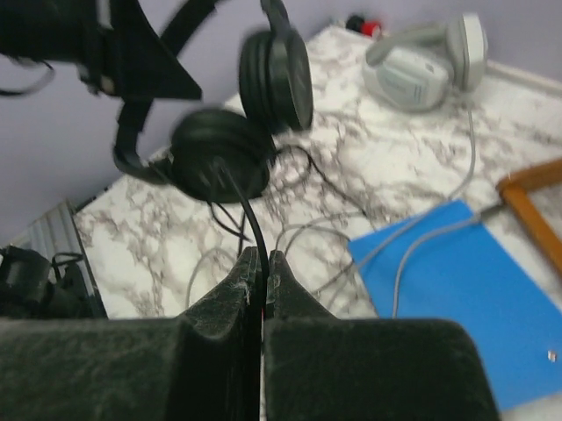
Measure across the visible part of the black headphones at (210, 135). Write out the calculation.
Physical size ≈ 13.5 cm
Opposite edges: (148, 182), (307, 62)
Size in the image = √((307 - 148)² + (182 - 62)²) = 199 px
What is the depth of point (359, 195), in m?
0.502
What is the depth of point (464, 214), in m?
0.428
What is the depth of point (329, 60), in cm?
71.6
